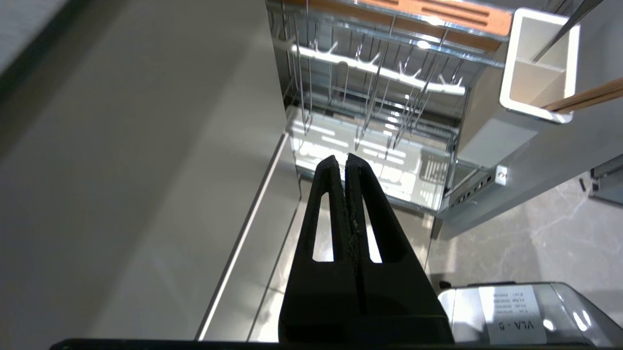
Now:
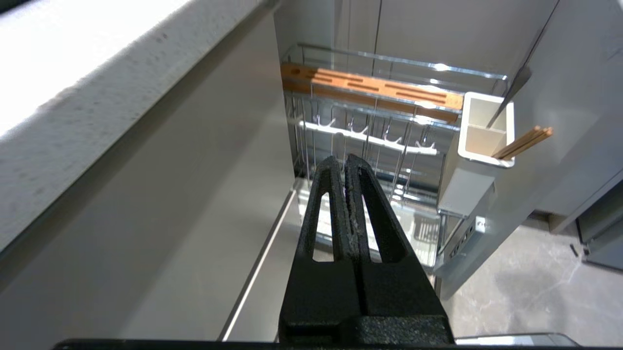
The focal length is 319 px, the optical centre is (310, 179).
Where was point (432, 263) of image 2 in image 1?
[437, 206]
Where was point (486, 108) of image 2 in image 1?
[541, 32]
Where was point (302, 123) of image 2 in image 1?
[294, 48]
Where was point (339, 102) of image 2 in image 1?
[344, 22]
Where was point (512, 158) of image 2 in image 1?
[571, 112]
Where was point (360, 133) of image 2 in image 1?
[370, 64]
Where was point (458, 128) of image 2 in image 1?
[502, 64]
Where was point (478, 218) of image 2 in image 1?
[499, 168]
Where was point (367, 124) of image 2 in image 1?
[378, 49]
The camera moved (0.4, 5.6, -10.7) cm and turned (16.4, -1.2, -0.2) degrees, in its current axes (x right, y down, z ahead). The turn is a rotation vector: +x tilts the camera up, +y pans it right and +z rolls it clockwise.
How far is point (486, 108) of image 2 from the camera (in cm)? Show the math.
Same point in image 1: (541, 32)
Lens distortion: small
With the camera's turn undone = (541, 32) rotated by (-16.4, 1.2, 0.2) degrees = (532, 132)
Shift in x = 532 - 486 = 46 px
Pixels from centre = 532 - 310 = 222 px
Depth = (focal length · move right - pixels from centre · move ahead) / shift = (319 · 0.4 - 222 · (-10.7)) / 46 = (127.6 - (-2375.4)) / 46 = 2503 / 46 = 54.4 cm
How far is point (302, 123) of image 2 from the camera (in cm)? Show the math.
Same point in image 1: (294, 48)
Lens distortion: small
With the camera's turn undone = (294, 48) rotated by (-16.4, 1.2, 0.2) degrees = (302, 146)
Shift in y = 146 - 123 = 23 px
Pixels from centre = 146 - 179 = -33 px
Depth = (focal length · move down - pixels from centre · move ahead) / shift = (319 · 5.6 - (-33) · (-10.7)) / 23 = (1786.4 - 353.1) / 23 = 1433.3 / 23 = 62.3 cm
